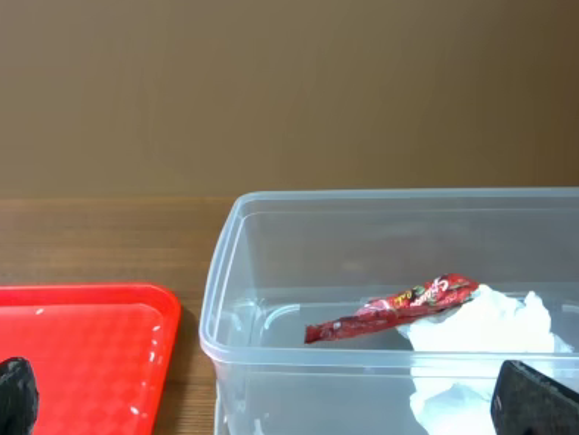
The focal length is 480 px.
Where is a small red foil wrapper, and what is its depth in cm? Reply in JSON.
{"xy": [423, 302], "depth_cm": 36.4}
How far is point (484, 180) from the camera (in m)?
0.606
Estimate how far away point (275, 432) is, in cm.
25.7
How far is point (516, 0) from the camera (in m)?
0.509
